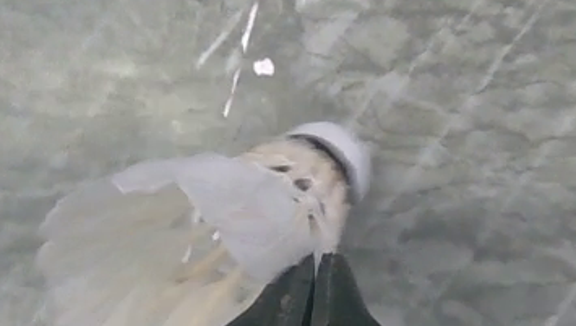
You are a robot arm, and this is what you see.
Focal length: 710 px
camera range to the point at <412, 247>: 0.251 m
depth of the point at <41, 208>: 0.246 m
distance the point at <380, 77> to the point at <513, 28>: 0.053 m
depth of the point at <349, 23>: 0.251 m
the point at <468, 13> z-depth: 0.253 m
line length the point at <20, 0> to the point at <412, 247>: 0.160 m
